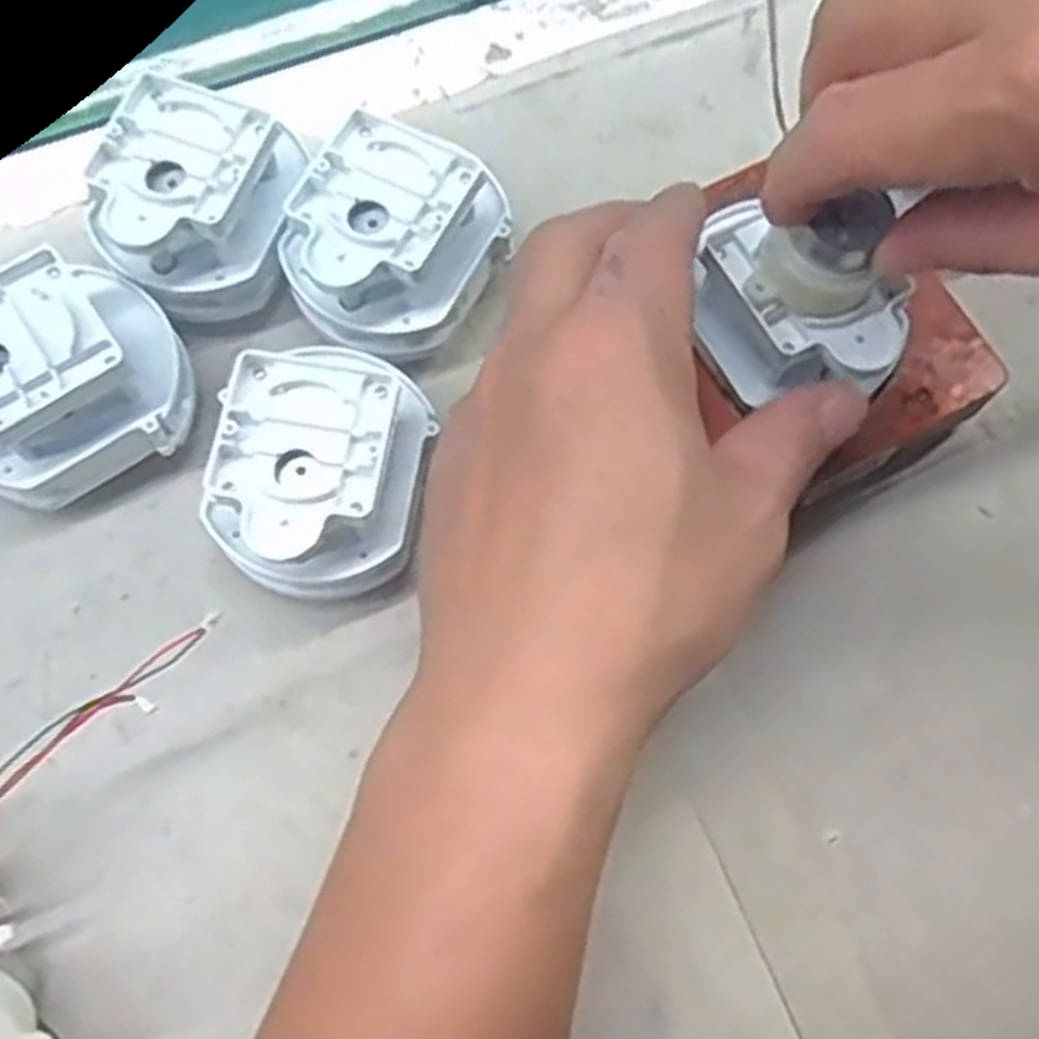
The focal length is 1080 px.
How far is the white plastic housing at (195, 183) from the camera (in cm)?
33.5
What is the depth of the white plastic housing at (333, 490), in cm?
30.7
